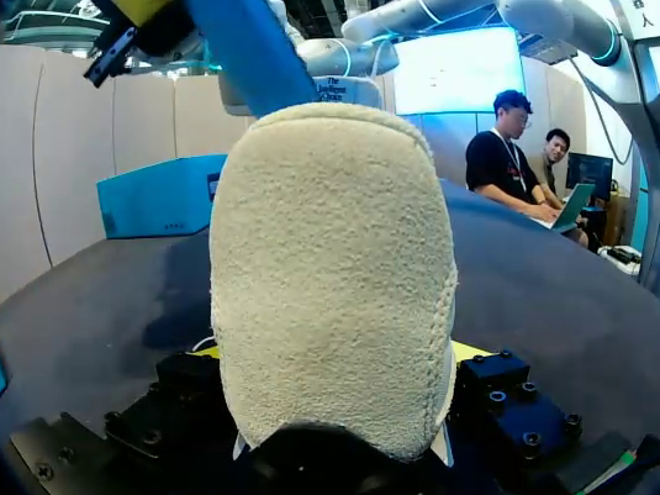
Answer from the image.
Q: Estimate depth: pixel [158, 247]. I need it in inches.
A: about 14.9 inches
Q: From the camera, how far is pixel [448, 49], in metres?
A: about 1.333 metres
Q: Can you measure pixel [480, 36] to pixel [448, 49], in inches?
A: about 11.1 inches
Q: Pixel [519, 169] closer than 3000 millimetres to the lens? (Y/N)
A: Y
